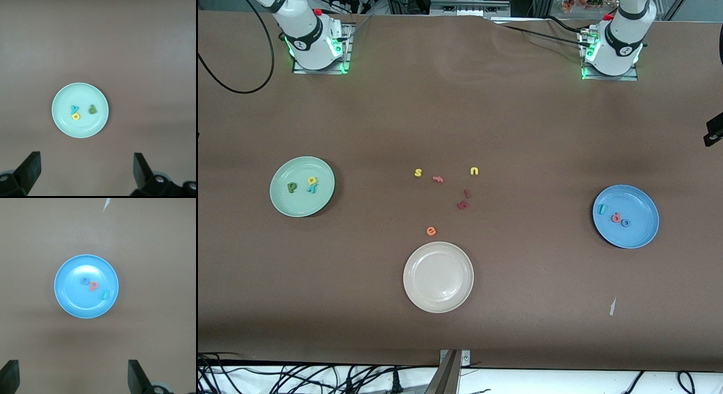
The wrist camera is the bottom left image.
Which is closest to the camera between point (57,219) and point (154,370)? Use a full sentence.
Weighing point (57,219) against point (154,370) for camera distance, the nearer is point (57,219).
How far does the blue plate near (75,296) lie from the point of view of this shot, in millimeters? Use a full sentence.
The picture puts the blue plate near (75,296) at a depth of 584 mm.
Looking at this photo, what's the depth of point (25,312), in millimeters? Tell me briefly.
The z-distance from the camera to point (25,312) is 585 mm.
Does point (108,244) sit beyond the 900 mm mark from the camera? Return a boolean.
False
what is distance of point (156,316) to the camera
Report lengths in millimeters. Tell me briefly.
In camera coordinates, point (156,316) has a depth of 624 mm.
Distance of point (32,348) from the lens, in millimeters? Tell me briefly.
The camera sees point (32,348) at a depth of 604 mm.
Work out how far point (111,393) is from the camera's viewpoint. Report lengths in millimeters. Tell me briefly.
Looking through the camera, point (111,393) is about 649 mm away.
